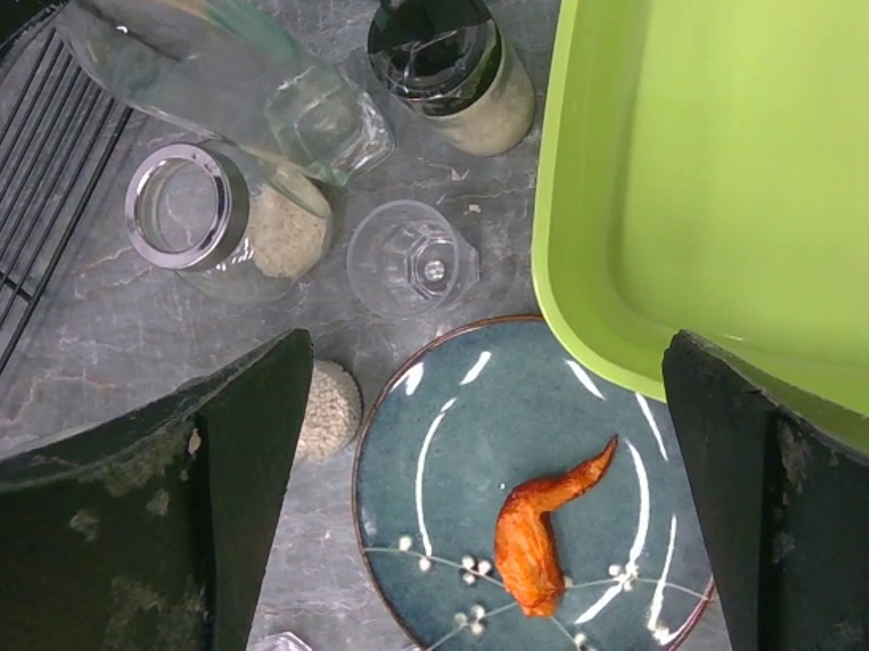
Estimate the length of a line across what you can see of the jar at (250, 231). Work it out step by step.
Physical span ≈ 11.2 cm
Edge pixels: (129, 186), (320, 257)
Apparent span = √((320 - 129)² + (257 - 186)²) = 204 px
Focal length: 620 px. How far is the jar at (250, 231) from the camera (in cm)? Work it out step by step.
Depth = focal length · physical span / apparent span = 620 · 11.2 / 204 = 34.0 cm
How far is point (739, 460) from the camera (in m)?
0.106
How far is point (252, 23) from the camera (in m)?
0.271
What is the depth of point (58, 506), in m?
0.063
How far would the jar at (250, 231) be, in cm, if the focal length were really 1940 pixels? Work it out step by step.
Depth = focal length · physical span / apparent span = 1940 · 11.2 / 204 = 106.5 cm
